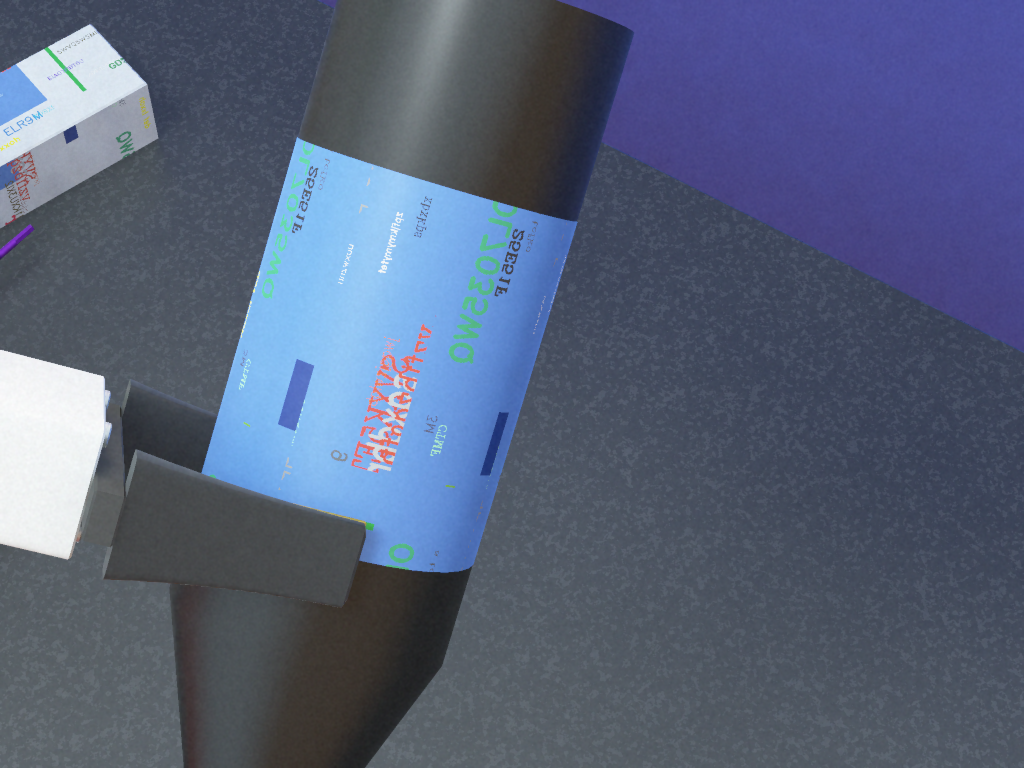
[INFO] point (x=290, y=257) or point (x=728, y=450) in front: point (x=290, y=257)
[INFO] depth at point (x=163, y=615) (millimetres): 750
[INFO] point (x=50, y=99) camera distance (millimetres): 839
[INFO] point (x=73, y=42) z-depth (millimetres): 856
